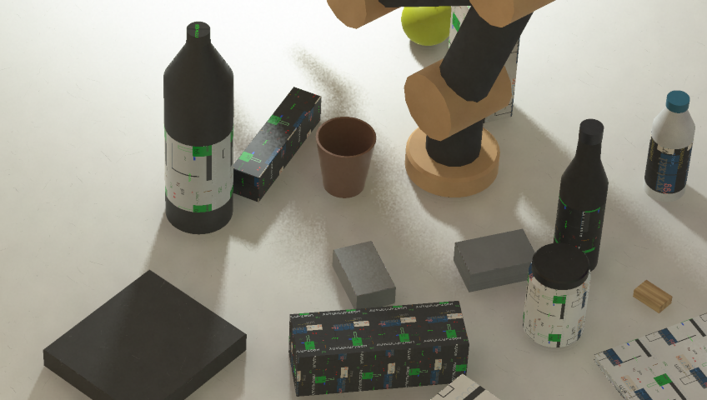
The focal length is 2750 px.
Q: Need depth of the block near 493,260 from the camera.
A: About 349 centimeters.
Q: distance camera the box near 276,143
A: About 362 centimeters.
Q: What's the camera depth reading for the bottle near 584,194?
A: About 343 centimeters.
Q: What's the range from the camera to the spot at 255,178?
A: About 357 centimeters.
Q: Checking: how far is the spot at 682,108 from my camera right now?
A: About 353 centimeters.
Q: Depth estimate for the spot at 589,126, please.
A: About 339 centimeters.
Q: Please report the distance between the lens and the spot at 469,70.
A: About 346 centimeters.
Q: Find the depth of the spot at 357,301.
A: About 345 centimeters.
